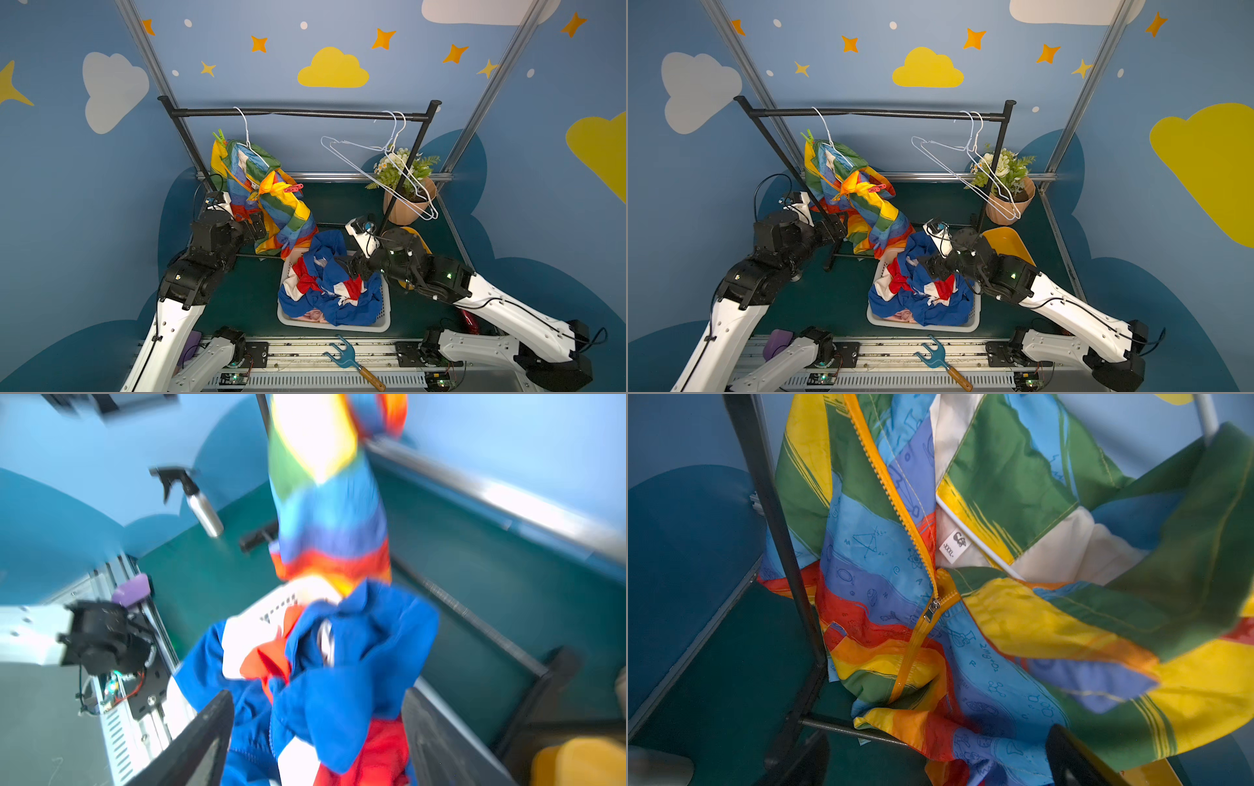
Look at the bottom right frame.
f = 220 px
Q1. Distance of the rack post @ x=777, y=529 from the lens? Reply in plain English.
A1. About 19.7 centimetres from the camera.

Q2. Give the two-axis move, ignoring depth, that centers the gripper on the rack post @ x=777, y=529. Reply in plain English.
A2. Correction is 14.3 centimetres left and 5.5 centimetres up.

